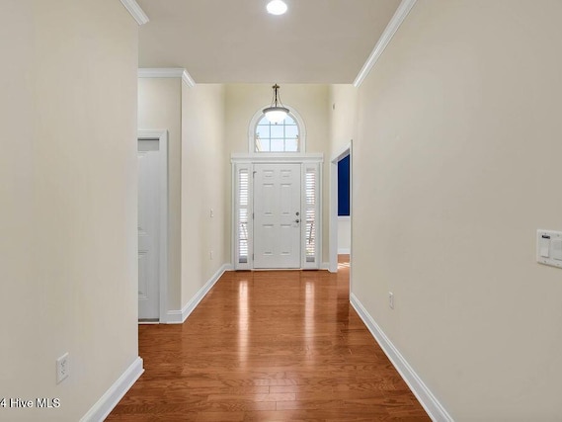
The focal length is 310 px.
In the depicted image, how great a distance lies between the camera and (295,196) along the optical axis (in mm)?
5747

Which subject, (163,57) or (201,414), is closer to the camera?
(201,414)

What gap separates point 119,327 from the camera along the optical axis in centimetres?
201

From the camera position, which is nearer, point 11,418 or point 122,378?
point 11,418

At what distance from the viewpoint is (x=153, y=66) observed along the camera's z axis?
308 cm

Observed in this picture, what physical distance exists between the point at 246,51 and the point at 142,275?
7.86 ft

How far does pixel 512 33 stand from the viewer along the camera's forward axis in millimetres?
1146

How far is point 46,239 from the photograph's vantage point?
1.37m

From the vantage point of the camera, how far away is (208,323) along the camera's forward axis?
3173mm

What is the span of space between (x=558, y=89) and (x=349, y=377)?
200 centimetres

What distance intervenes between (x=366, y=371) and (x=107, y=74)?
2.61 metres

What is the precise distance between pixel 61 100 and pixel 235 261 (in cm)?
456

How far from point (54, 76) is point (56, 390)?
1424 mm

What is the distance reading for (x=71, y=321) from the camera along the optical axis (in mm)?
1540

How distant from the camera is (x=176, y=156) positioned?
10.4 feet

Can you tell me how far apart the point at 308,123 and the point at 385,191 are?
3435 millimetres

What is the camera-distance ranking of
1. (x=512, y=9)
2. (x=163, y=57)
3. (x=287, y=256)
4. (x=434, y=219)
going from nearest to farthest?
(x=512, y=9), (x=434, y=219), (x=163, y=57), (x=287, y=256)

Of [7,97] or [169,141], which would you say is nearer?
[7,97]

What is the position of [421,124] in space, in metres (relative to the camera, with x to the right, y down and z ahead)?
(0.88, -0.55, 1.95)

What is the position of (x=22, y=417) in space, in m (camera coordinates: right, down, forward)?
(-1.01, 0.80, 1.22)

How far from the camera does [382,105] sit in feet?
8.86

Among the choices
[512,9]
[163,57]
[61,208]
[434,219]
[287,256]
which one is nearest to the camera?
[512,9]

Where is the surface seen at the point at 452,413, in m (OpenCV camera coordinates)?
(0.87, 1.02, 1.57)
